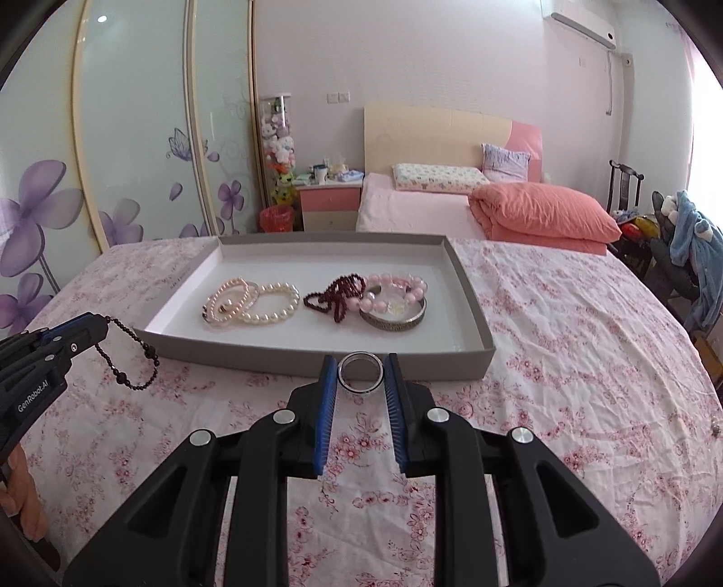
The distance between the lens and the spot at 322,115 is 1.87 m.
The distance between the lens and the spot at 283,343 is 0.25 m.
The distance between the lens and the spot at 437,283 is 0.32 m.
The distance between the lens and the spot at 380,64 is 1.60 m.
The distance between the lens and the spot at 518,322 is 0.26 m.
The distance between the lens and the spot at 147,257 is 0.42 m.
